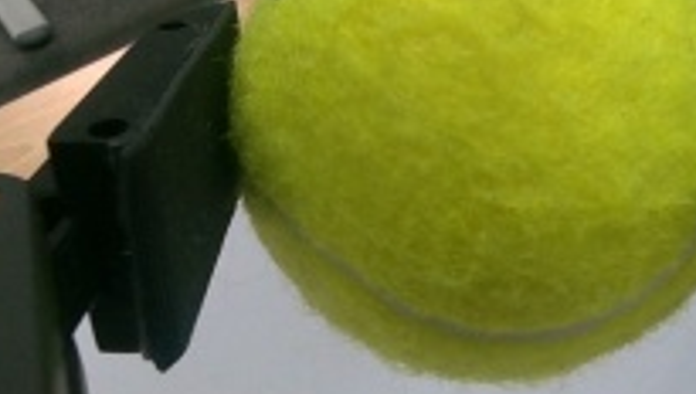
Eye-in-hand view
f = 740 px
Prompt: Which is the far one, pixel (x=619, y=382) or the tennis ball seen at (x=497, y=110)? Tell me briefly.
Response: Pixel (x=619, y=382) is farther.

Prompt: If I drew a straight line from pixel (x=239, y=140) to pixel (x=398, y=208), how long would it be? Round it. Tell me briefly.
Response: That's roughly 3 cm.

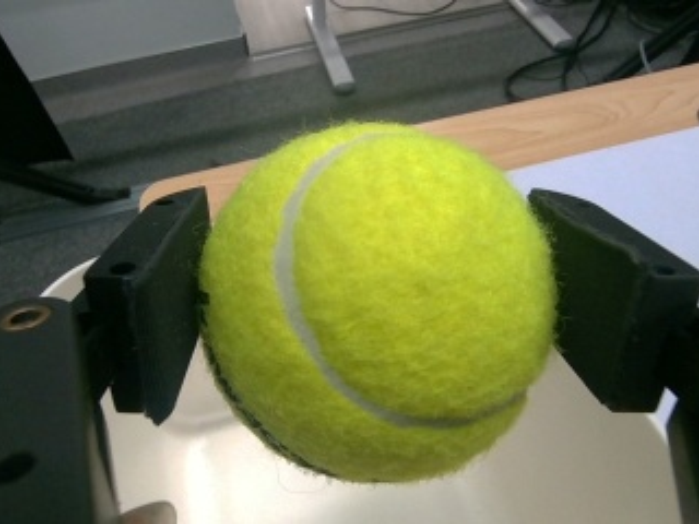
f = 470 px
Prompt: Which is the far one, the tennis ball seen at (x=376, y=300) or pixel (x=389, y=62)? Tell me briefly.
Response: Pixel (x=389, y=62) is farther.

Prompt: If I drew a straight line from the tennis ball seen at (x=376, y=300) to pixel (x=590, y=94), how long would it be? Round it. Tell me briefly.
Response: That's roughly 51 cm.

